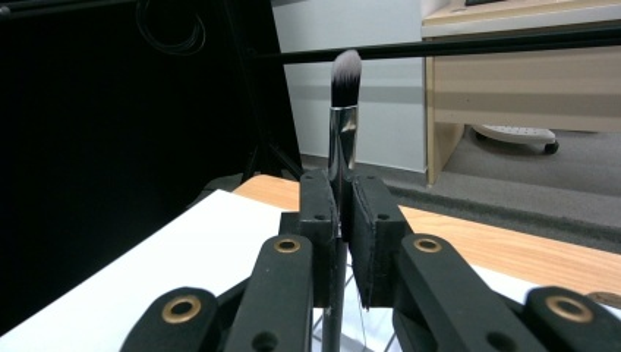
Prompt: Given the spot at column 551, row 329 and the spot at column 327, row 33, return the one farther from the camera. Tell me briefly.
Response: the spot at column 327, row 33

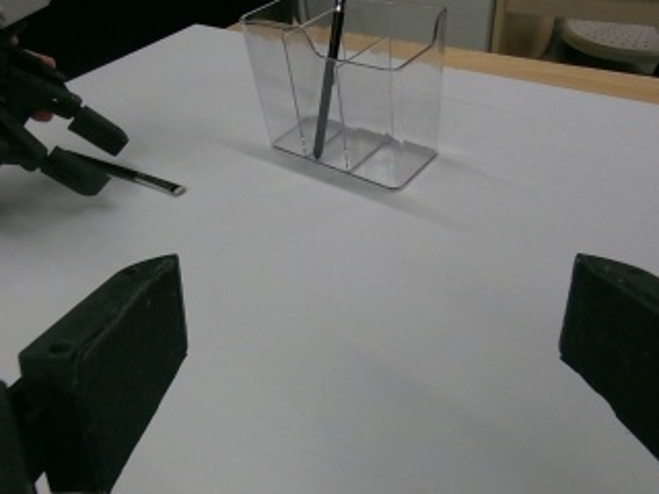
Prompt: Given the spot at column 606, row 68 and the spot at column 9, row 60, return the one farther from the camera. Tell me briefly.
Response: the spot at column 606, row 68

